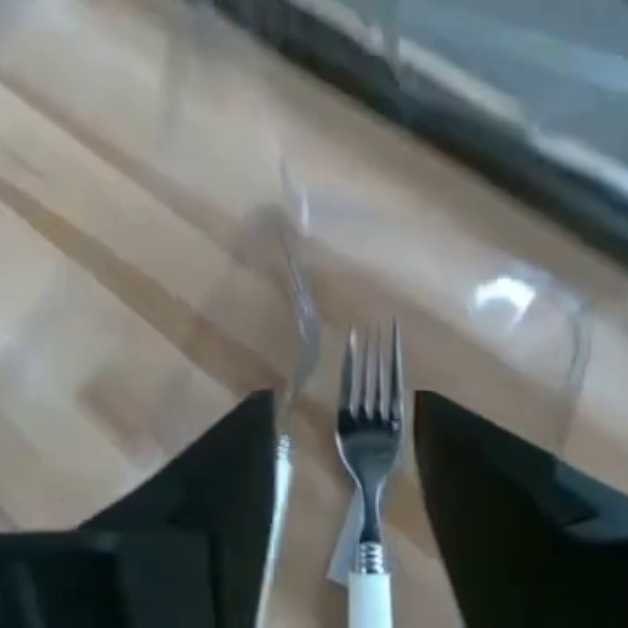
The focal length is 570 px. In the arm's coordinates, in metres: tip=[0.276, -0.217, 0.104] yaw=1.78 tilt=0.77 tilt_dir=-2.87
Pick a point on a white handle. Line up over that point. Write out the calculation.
White handle: at (370, 600)
Where the gripper would land: (345, 480)
Gap right in the image ≈ 0.007 m
Gap up in the image ≈ -0.039 m
Image right, in the arm's axes = (cos(yaw), sin(yaw)) = (cos(1.78), sin(1.78)) = (-0.208, 0.978)
Image up, in the arm's axes = (-sin(yaw), cos(yaw)) = (-0.978, -0.208)
Move = gap right · image right + gap up · image up = 0.007 · (-0.208, 0.978) + (-0.039) · (-0.978, -0.208) = (0.037, 0.015) m
Target = tip + move = (0.276, -0.217) + (0.037, 0.015) = (0.313, -0.202) m
Distance to move = √(0.037² + 0.015²) = 0.040 m
Lined up to begin with (within 0.02 m)? 0.040 ≥ 0.02, so no
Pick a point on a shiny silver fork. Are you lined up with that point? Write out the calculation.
Shiny silver fork: at (370, 398)
Where the gripper would land: (345, 480)
Gap right in the image ≈ 0.010 m
Gap up in the image ≈ 0.028 m
Image right, in the arm's axes = (cos(yaw), sin(yaw)) = (cos(1.78), sin(1.78)) = (-0.208, 0.978)
Image up, in the arm's axes = (-sin(yaw), cos(yaw)) = (-0.978, -0.208)
Move = gap right · image right + gap up · image up = 0.010 · (-0.208, 0.978) + 0.028 · (-0.978, -0.208) = (-0.029, 0.004) m
Target = tip + move = (0.276, -0.217) + (-0.029, 0.004) = (0.247, -0.213) m
Distance to move = √((-0.029)² + 0.004²) = 0.029 m
Lined up (within 0.02 m)? 0.029 ≥ 0.02, so no
